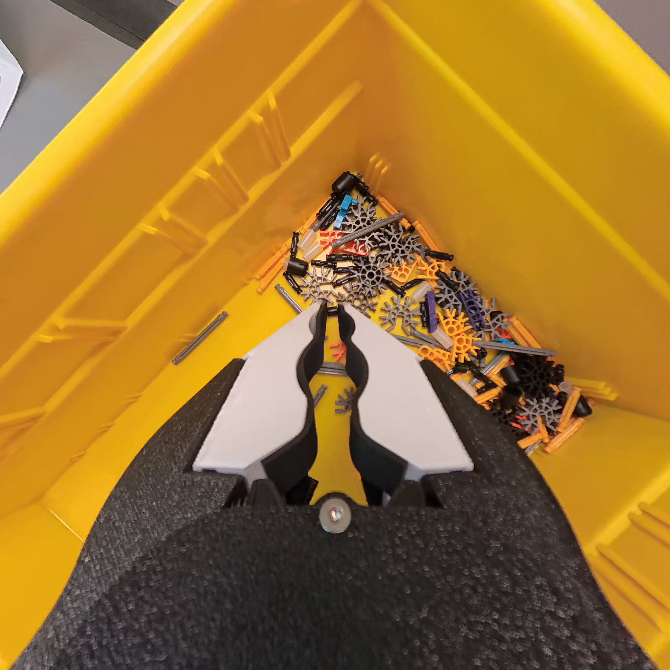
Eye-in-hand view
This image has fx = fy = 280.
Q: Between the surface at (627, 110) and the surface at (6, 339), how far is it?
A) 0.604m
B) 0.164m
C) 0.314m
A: B
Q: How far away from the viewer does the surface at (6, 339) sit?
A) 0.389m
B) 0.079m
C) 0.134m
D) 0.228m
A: B
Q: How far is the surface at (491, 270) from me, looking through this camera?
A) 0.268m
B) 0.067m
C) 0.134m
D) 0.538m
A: C
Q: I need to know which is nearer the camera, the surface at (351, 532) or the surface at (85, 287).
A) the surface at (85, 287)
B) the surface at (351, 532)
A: B
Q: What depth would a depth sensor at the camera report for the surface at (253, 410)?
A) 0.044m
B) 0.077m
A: B
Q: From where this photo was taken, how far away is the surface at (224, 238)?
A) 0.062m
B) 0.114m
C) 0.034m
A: B
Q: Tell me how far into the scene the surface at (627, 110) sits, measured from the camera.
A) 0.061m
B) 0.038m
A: A
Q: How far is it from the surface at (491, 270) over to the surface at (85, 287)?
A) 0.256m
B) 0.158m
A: B
